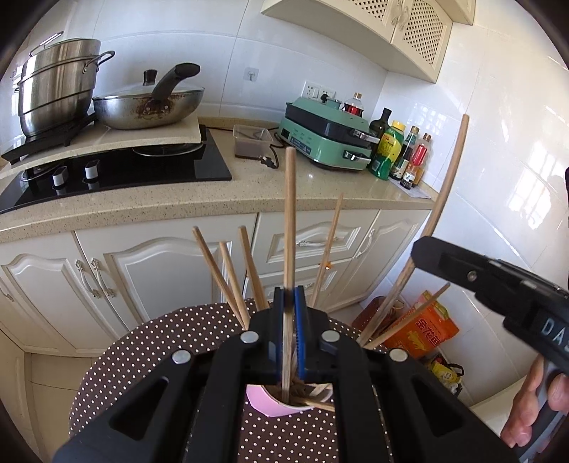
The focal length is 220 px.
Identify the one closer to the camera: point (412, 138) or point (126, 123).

point (126, 123)

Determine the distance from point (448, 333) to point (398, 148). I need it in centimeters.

around 85.7 centimetres

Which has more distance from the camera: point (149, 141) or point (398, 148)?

point (398, 148)

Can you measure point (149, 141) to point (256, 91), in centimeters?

around 59.1 centimetres

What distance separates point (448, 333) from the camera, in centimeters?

around 74.7 centimetres

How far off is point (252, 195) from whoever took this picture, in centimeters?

around 42.7 centimetres

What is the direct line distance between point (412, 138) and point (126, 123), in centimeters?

around 97.9 centimetres

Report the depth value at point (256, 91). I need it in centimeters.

around 75.6 centimetres

